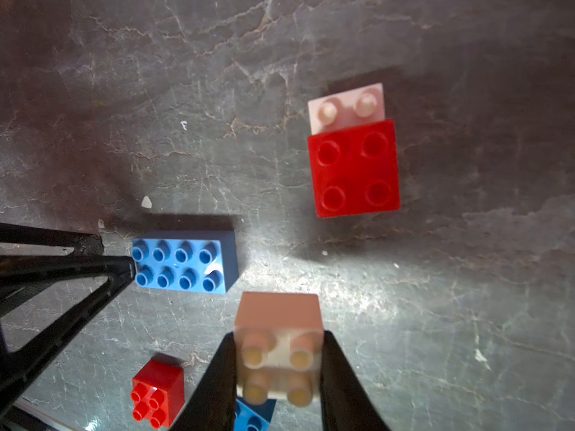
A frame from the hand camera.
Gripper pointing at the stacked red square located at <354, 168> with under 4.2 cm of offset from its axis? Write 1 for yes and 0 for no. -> 0
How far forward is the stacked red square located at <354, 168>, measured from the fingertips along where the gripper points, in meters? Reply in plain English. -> The approach-axis offset between the TCP and the stacked red square located at <354, 168> is 0.027 m.
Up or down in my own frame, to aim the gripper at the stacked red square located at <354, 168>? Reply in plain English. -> For pointing at the stacked red square located at <354, 168>, the required vertical shift in gripper coordinates is up.
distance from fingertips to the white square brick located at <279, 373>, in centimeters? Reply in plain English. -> Measured from the fingertips, the white square brick located at <279, 373> is 0.9 cm away.
